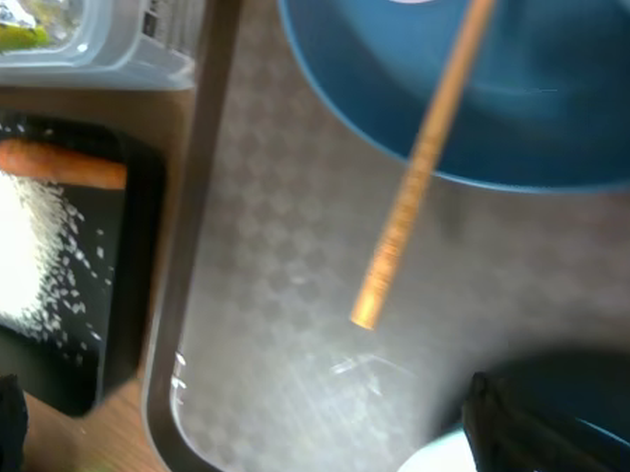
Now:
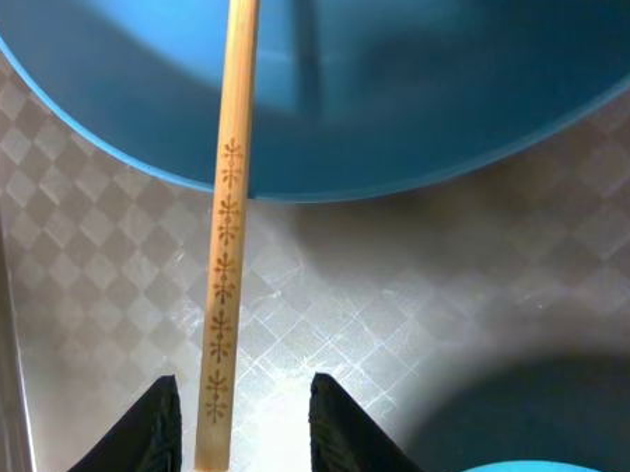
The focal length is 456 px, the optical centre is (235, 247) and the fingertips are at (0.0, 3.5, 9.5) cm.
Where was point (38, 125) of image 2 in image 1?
[266, 85]
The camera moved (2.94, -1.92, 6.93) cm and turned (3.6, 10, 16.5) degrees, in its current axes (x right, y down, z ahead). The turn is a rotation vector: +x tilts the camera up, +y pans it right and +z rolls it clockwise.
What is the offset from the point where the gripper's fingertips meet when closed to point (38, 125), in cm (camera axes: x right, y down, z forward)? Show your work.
Same point in image 1: (266, 85)
Lens distortion: small
With the camera's turn undone = (266, 85) rotated by (-3.6, -10, -16.5) degrees = (144, 124)
Parallax in x = 144 - 38 = 106 px
Pixels from centre = 144 - 235 = -91 px
Depth = (focal length * move right - pixels from centre * move ahead) / parallax = (456 * 2.94 - (-91) * 6.93) / 106 = (1340.64 - (-630.63)) / 106 = 1971.27 / 106 = 18.6 cm
Right of the camera = (x - centre x) * depth / focal length = (38 - 235) * 18.6 / 456 = -8.0 cm
Down from the camera = (y - centre y) * depth / focal length = (125 - 247) * 18.6 / 456 = -5.0 cm
Offset = (right, down, depth) - fingertips = (-8.0, -5.0, 18.6) - (0.0, 3.5, 9.5) = (-8.0, -8.5, 9.1) cm
Between the fingers? no
